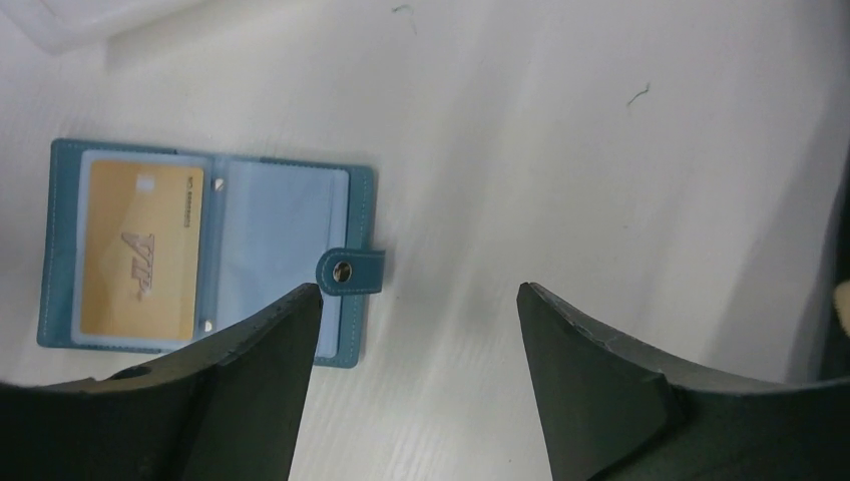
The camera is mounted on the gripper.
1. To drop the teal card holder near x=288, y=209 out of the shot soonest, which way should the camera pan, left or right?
Right
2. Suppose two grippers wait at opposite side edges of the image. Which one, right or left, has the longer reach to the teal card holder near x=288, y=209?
Right
